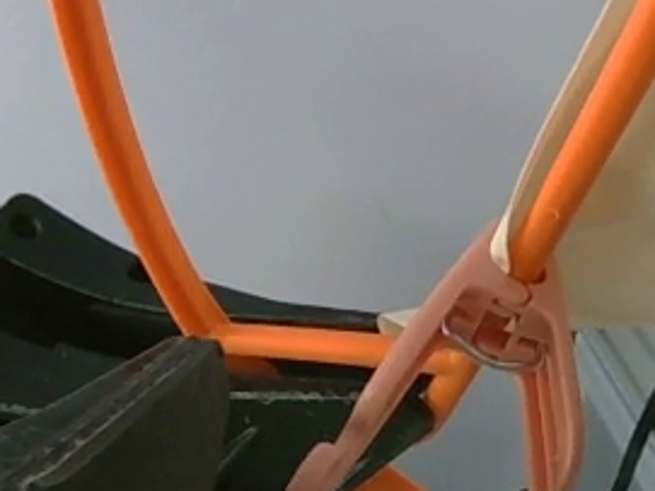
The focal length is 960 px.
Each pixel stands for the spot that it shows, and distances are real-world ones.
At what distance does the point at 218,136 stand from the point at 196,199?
45mm

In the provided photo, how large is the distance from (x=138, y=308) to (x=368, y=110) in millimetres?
380

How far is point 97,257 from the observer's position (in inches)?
9.89

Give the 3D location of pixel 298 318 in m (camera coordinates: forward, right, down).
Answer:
(0.217, -0.006, 0.016)

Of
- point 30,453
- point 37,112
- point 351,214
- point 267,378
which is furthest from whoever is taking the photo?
point 351,214

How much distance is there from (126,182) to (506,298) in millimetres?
74

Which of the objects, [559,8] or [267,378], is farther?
[559,8]

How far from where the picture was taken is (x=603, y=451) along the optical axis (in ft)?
2.037

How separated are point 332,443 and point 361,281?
45.3cm

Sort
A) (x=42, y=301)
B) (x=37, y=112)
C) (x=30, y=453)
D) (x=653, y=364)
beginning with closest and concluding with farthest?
1. (x=30, y=453)
2. (x=42, y=301)
3. (x=653, y=364)
4. (x=37, y=112)

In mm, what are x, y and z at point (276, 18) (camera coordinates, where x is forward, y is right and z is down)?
(572, -29, -135)

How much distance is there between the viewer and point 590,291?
6.99 inches

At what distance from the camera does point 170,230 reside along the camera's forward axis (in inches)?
7.72

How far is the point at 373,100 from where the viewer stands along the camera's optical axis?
0.597 m

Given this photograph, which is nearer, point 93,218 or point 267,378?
point 267,378

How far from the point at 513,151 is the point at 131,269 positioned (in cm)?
40.8

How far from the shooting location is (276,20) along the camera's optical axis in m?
0.572

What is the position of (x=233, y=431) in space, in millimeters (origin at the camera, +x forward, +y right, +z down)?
(209, -20, 40)

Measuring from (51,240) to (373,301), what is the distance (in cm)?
42.2

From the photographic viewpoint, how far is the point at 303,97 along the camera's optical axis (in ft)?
1.949

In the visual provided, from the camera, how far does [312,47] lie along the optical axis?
1.905 feet

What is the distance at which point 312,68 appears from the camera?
23.06 inches
